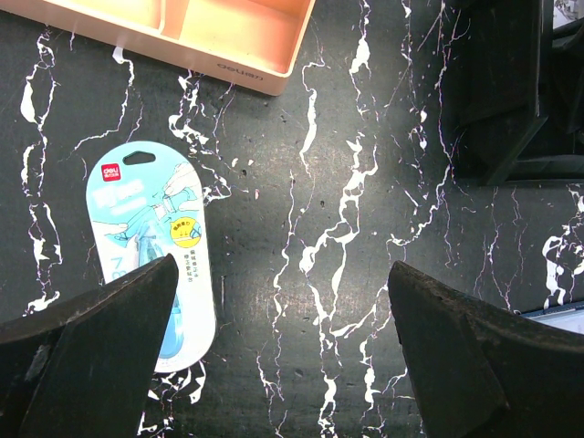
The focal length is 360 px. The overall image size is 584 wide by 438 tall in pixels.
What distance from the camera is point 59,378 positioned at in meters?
0.07

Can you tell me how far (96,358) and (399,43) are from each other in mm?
292

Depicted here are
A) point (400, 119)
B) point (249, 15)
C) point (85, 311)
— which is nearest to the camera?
point (85, 311)

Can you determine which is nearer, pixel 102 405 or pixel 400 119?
pixel 102 405

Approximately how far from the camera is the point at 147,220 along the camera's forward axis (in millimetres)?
256

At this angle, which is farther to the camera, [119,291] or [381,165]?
[381,165]

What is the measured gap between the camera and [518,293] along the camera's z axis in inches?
12.01

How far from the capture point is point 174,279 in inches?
5.88

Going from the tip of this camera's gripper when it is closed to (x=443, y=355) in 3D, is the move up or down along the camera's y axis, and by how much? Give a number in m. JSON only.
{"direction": "down", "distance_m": 0.017}

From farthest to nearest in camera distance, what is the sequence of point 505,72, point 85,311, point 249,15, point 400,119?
1. point 400,119
2. point 249,15
3. point 505,72
4. point 85,311

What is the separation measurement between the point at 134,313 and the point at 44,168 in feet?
0.64

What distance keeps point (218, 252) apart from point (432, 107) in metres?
0.20

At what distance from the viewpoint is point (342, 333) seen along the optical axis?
28.5cm

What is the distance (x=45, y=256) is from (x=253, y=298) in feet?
0.50

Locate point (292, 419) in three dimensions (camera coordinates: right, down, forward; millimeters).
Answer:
(6, 157, 283)

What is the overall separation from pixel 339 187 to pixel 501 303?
0.17 m

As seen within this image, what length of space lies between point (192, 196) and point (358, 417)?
22.1cm

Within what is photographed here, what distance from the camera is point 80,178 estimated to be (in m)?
0.25

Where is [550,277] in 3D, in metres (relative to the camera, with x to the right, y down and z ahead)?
(0.232, 0.049, 0.309)

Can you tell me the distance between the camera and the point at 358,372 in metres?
0.29

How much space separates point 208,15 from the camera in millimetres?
254

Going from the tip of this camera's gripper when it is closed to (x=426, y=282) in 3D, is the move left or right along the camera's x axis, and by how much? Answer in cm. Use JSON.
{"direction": "right", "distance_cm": 4.7}

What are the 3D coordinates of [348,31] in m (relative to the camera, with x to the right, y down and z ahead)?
(0.048, -0.146, 0.273)

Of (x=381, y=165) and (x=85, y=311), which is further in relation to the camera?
(x=381, y=165)

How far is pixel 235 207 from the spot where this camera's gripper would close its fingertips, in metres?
0.13

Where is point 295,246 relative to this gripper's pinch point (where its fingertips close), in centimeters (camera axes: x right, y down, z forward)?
(0.9, 0.0, 12.6)

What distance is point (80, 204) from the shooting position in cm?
25.2
